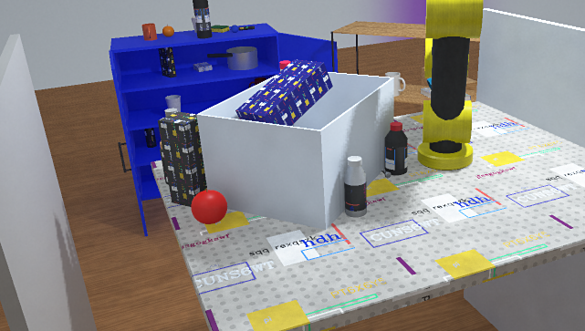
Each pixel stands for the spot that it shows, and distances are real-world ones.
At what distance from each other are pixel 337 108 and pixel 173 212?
0.510 m

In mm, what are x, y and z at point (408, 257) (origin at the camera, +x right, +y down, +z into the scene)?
(220, 175, 1100)

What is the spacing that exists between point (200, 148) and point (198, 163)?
0.035 meters

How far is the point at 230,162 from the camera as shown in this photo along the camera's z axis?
127.9 cm

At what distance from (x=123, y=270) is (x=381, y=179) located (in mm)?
1594

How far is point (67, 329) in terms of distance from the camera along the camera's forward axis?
1.150 metres

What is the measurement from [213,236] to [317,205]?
0.743ft

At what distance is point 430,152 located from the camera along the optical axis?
1465mm

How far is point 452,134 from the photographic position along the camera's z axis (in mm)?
1420

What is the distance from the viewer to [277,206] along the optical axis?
1260 millimetres

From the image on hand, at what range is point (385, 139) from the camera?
4.674 feet

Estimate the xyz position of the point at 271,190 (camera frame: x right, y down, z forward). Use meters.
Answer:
(-0.044, 0.052, 1.251)

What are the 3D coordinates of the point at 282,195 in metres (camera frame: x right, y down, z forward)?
(-0.021, 0.064, 1.242)

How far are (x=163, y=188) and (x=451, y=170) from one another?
714 millimetres

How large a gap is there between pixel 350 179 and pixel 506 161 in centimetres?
48.8

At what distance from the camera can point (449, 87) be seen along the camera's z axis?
1349mm

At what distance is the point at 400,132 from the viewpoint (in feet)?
4.618

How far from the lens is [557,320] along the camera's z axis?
68.84 inches
